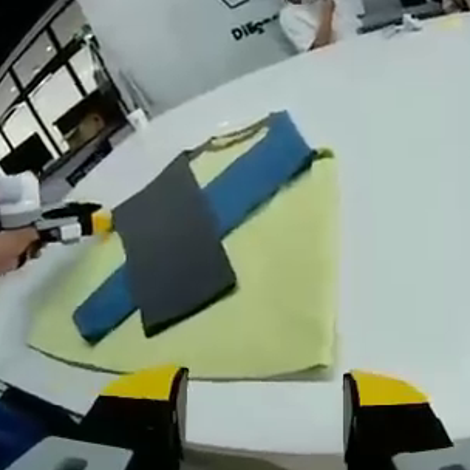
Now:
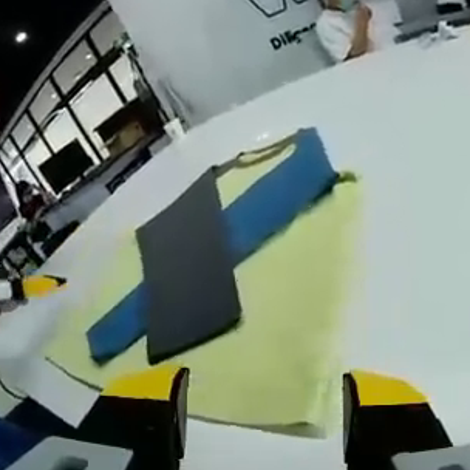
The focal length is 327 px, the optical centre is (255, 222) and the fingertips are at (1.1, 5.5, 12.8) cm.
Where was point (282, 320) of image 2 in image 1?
[274, 286]
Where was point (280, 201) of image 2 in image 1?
[259, 179]
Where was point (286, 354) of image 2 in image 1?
[281, 315]
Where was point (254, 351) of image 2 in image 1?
[251, 314]
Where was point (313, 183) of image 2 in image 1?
[290, 160]
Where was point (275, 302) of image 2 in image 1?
[266, 269]
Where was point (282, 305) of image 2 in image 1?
[272, 272]
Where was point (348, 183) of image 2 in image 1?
[326, 159]
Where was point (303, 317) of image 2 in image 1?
[294, 283]
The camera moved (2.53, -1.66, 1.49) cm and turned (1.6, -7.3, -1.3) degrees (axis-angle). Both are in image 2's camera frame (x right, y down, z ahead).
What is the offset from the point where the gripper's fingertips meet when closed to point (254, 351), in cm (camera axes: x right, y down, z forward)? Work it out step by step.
In image 1: (251, 314)
Lens distortion: small
With the camera's turn undone = (251, 314) rotated by (-1.6, 7.3, 1.3) degrees = (291, 325)
Disparity in x = 291 - 254 = 37 px
Pixels from centre = 291 - 255 = 36 px
Depth = (focal length * move right - pixels from centre * move ahead) / disparity = (327 * 2.53 - 36 * 1.49) / 37 = (827.31 - 53.64) / 37 = 773.67 / 37 = 20.9 cm
Right of the camera ~ -0.1 cm
Down from the camera ~ 8.7 cm
Offset = (right, down, depth) - fingertips = (-0.1, 8.7, 20.9) - (1.1, 5.5, 12.8) = (-1.2, 3.2, 8.1) cm
If I closed now, would that point be between the fingertips? no
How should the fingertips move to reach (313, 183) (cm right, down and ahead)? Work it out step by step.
In image 1: (290, 160)
Lens distortion: small
With the camera's turn undone = (290, 160) rotated by (-1.6, 7.3, 1.3) degrees = (334, 169)
Disparity in x = 334 - 313 = 21 px
Pixels from centre = 334 - 255 = 79 px
Depth = (focal length * move right - pixels from centre * move ahead) / disparity = (327 * 2.53 - 79 * 1.49) / 21 = (827.31 - 117.71) / 21 = 709.6 / 21 = 33.8 cm
Right of the camera ~ 6.0 cm
Down from the camera ~ -4.2 cm
Offset = (right, down, depth) - fingertips = (6.0, -4.2, 33.8) - (1.1, 5.5, 12.8) = (4.9, -9.7, 21.0) cm
If I closed now, would that point be between the fingertips? no
